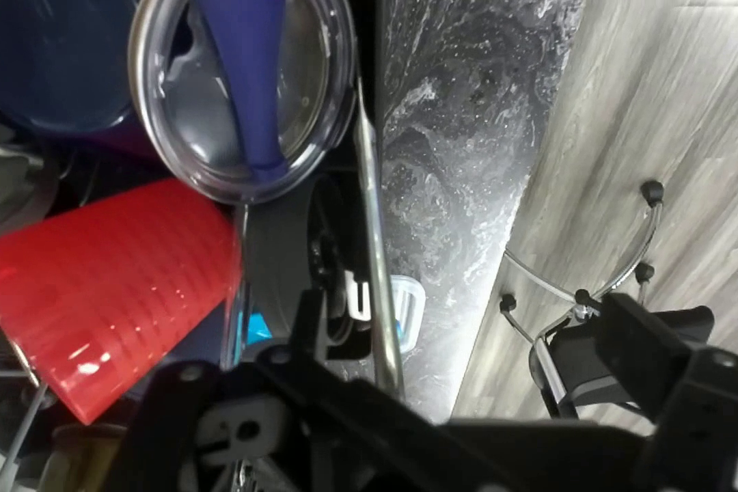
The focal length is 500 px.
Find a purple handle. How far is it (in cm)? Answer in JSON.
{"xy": [247, 76], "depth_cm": 16.5}
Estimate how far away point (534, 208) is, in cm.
171.4
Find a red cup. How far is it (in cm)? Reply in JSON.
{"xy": [121, 287], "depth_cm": 17.7}
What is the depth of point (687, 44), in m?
1.258
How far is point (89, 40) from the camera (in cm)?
17.3
